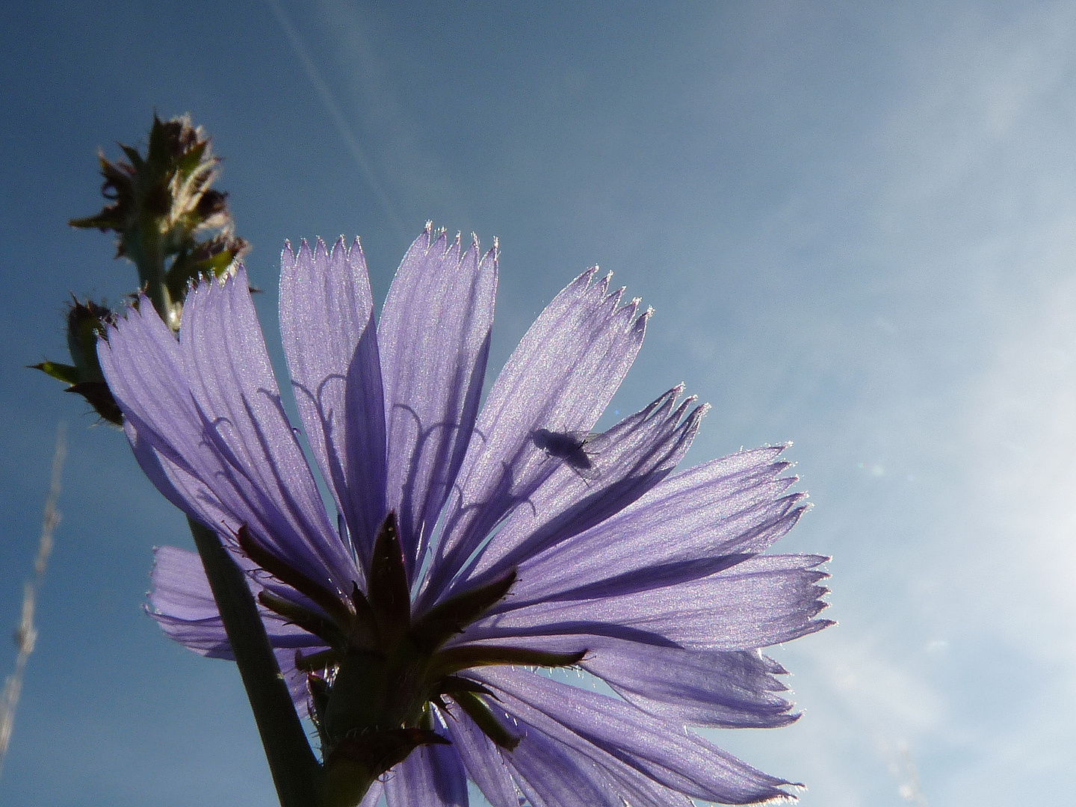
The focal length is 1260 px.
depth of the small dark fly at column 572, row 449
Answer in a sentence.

The camera is 6.2 cm from the small dark fly at column 572, row 449.

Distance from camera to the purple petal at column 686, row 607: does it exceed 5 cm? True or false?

True

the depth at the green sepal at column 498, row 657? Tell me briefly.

Roughly 6.5 cm from the viewpoint.

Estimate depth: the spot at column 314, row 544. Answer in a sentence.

It's roughly 6.3 cm from the lens.

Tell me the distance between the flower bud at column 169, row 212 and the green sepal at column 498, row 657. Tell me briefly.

About 3.1 cm, straight-line.

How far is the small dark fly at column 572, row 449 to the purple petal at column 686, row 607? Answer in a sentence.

The distance is about 1.0 cm.

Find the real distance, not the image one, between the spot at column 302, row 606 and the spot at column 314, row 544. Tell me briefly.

Roughly 0.4 cm in a straight line.

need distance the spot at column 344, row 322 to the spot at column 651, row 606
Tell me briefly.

roughly 2.1 cm

